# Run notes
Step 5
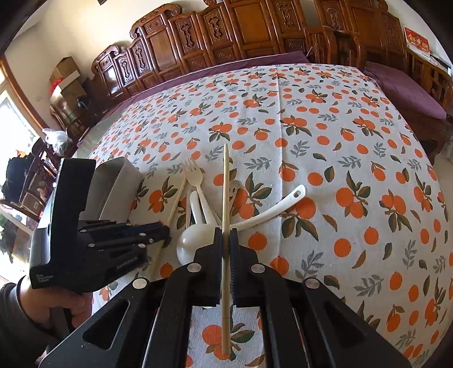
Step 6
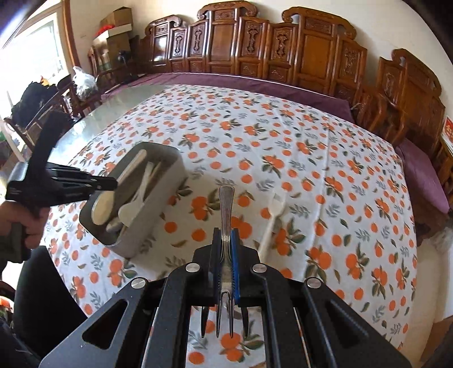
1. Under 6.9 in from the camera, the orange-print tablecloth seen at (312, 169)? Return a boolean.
false
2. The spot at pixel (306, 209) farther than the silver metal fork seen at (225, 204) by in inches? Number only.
5.4
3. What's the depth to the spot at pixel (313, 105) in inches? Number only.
30.6
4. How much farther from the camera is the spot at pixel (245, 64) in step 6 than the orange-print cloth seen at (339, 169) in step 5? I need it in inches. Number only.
33.5
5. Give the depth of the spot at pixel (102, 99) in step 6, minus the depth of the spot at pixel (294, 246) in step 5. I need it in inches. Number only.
40.8
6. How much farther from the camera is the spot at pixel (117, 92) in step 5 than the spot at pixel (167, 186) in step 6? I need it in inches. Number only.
41.9
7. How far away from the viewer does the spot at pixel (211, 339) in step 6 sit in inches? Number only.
6.5
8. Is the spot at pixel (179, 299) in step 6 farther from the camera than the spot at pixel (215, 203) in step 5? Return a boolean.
false
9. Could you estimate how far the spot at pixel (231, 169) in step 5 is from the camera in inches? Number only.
10.1
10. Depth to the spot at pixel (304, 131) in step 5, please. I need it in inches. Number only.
10.1
